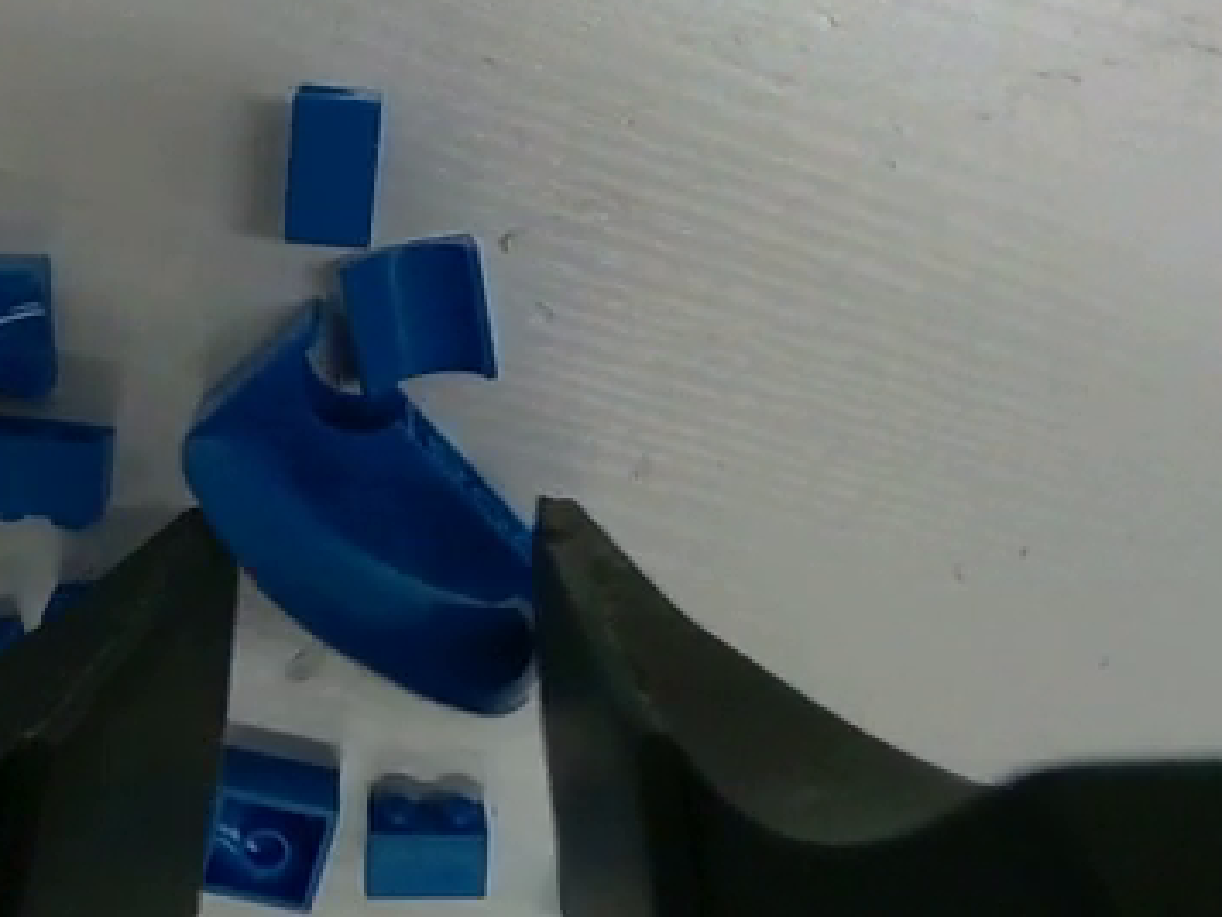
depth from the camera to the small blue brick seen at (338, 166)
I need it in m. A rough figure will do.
0.14
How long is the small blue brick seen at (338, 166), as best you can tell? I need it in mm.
17
